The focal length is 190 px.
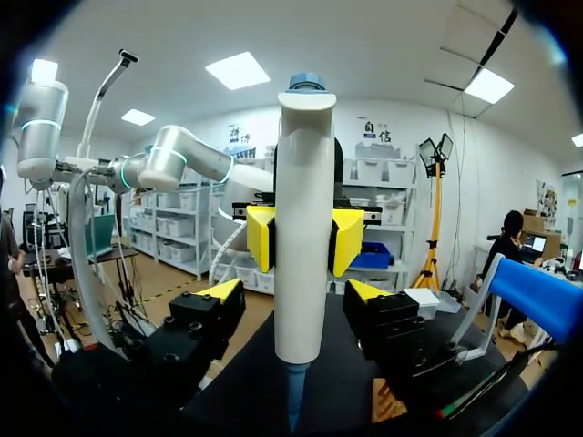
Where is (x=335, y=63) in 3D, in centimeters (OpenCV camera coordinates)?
(43.3, -160.2, 157.7)

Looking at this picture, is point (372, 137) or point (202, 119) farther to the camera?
point (202, 119)

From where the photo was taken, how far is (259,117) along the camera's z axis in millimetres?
2631

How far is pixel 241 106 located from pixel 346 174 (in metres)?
2.020

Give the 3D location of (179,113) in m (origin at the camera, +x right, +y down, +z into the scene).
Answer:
(-2.070, -1.777, 2.661)

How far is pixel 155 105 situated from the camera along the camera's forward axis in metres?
2.196

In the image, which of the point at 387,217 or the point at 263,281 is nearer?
the point at 387,217

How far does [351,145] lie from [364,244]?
1.248 meters

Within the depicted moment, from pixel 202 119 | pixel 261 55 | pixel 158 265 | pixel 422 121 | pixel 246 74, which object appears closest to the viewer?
pixel 261 55

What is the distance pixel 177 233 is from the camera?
2.490 meters

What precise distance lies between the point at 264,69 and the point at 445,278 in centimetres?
347.0

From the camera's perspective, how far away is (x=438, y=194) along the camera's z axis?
146.9 cm

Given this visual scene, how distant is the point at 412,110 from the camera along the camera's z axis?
2.025 m

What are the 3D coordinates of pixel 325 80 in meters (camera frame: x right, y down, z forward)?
(0.370, -1.612, 1.934)

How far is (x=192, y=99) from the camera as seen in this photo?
2.293 meters

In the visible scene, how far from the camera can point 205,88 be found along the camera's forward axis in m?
2.054

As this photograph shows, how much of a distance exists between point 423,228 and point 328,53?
2.275 m

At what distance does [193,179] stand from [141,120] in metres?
2.150

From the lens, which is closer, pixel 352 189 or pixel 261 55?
pixel 261 55

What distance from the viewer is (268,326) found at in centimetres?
46.8

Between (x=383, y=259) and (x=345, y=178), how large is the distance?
0.883 meters

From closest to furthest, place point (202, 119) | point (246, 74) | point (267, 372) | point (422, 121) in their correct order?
point (267, 372), point (246, 74), point (422, 121), point (202, 119)

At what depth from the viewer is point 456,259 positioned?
1.831 m
